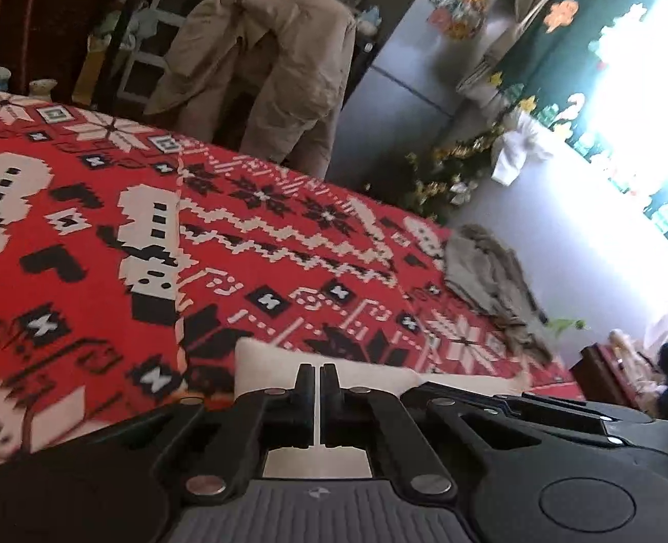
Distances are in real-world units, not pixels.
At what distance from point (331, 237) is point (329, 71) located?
70.1 cm

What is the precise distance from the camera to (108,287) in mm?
198

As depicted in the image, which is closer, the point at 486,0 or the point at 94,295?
the point at 94,295

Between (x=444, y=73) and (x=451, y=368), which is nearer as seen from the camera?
(x=451, y=368)

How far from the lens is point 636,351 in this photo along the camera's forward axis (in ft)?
2.426

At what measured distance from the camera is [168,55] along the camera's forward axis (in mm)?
842

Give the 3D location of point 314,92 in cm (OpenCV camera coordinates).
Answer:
(-4.8, -46.1, 90.3)

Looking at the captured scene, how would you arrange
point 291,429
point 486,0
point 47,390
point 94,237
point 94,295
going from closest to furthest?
point 291,429 < point 47,390 < point 94,295 < point 94,237 < point 486,0

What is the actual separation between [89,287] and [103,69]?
1408 millimetres

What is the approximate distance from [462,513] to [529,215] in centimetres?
146.4

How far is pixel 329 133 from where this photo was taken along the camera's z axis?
1.106 meters

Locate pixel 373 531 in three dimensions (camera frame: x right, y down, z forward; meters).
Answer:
(0.006, 0.039, 0.048)

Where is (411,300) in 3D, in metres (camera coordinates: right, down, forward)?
(0.079, 0.029, 0.383)

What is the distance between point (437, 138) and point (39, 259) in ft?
5.832

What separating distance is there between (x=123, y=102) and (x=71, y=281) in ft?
5.487

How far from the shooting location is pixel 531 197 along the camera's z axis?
1.300 metres

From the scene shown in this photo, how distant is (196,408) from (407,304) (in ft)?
0.998

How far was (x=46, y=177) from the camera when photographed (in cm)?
22.4

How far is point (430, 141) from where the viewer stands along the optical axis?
1705 mm

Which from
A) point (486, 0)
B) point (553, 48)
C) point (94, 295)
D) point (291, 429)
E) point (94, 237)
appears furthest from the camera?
point (486, 0)

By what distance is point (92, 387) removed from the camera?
15.1cm

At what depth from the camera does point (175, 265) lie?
244mm

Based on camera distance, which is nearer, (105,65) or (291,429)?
(291,429)
